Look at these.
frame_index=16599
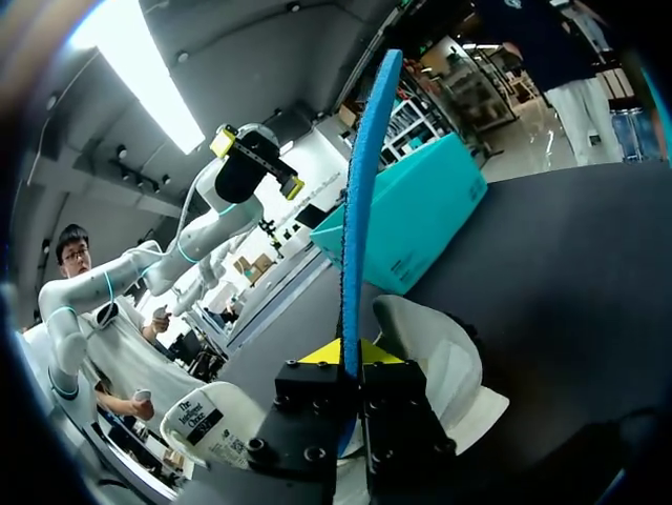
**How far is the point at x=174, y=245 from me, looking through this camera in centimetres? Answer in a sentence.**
Seen from the camera, the point at x=174, y=245 lies at a depth of 44 centimeters.

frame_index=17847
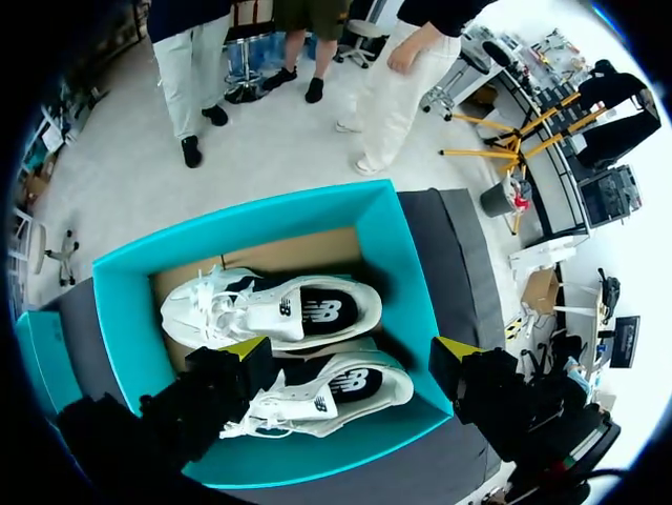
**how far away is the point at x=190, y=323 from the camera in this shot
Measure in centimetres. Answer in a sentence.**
The depth of the point at x=190, y=323 is 20 centimeters.

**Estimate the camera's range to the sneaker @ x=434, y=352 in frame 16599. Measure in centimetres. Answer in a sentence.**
The sneaker @ x=434, y=352 in frame 16599 is at a depth of 12 centimeters.

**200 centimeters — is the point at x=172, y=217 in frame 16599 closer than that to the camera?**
No

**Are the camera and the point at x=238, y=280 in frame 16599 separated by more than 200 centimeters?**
Yes

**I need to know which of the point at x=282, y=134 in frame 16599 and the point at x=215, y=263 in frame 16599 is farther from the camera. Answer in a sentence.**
Measured from the camera, the farther of the point at x=282, y=134 in frame 16599 and the point at x=215, y=263 in frame 16599 is the point at x=282, y=134 in frame 16599.

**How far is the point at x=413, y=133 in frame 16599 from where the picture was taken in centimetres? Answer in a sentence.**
Relative to the camera, the point at x=413, y=133 in frame 16599 sits at a depth of 320 centimeters.

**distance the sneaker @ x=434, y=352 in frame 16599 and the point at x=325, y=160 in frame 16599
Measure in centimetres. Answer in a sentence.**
The sneaker @ x=434, y=352 in frame 16599 and the point at x=325, y=160 in frame 16599 are 507 centimeters apart.

